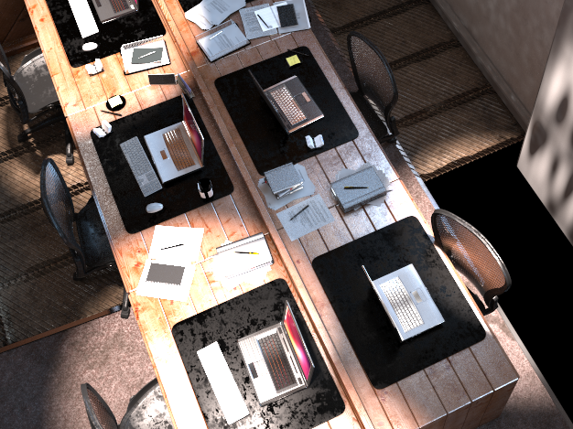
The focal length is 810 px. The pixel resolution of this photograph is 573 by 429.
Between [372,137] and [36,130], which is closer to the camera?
[372,137]

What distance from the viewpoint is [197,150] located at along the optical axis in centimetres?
504

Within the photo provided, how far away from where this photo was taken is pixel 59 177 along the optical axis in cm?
499

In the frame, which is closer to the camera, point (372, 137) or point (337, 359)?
point (337, 359)

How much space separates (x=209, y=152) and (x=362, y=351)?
63.3 inches

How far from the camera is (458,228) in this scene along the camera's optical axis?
445 cm

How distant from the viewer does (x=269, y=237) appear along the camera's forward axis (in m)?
4.80

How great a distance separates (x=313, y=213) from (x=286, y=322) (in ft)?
2.46

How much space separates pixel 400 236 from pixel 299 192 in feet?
2.21

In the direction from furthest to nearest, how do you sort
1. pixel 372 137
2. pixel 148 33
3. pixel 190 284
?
pixel 148 33
pixel 372 137
pixel 190 284

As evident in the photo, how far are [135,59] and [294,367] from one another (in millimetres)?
2423

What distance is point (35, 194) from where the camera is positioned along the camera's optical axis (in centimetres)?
597

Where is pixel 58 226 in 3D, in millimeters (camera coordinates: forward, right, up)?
(4600, -1261, -62)

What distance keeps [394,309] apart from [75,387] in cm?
212

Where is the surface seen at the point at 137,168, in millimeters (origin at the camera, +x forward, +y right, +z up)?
(5082, -917, 286)

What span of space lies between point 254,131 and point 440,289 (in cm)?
156

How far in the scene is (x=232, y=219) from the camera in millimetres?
4876

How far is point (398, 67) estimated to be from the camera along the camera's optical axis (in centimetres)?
626

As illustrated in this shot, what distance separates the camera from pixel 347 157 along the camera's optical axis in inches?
198

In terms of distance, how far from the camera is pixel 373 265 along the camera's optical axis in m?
4.64

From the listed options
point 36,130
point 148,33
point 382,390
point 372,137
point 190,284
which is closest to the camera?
point 382,390

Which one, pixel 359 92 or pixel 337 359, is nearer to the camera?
pixel 337 359

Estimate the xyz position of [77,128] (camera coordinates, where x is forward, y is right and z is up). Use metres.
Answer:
(5.30, -1.34, 0.56)
